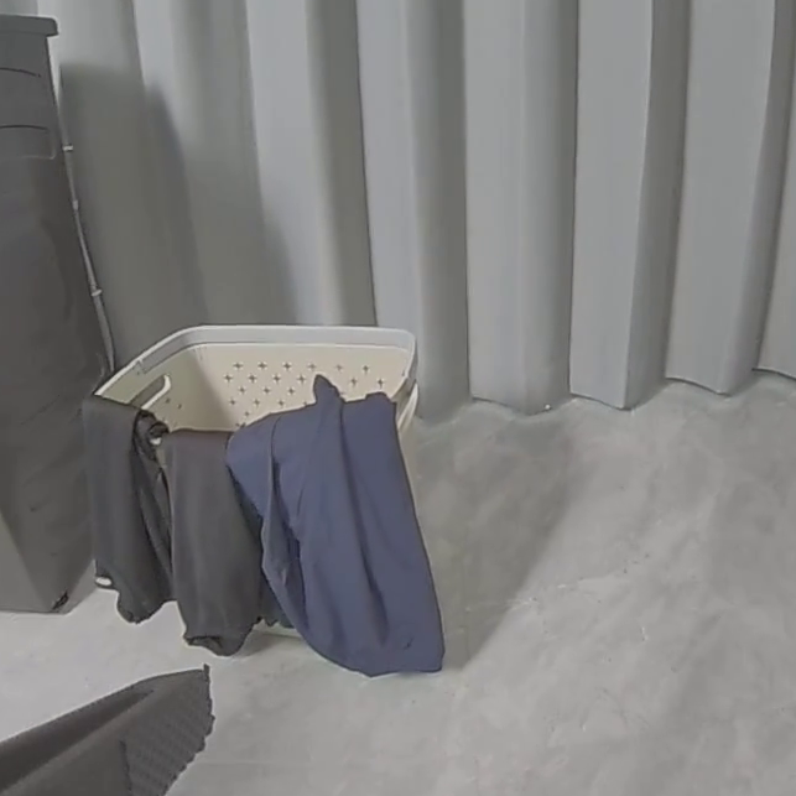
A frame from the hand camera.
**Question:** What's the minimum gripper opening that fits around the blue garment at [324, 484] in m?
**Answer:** 0.165 m

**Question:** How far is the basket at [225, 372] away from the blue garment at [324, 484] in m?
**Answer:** 0.377 m

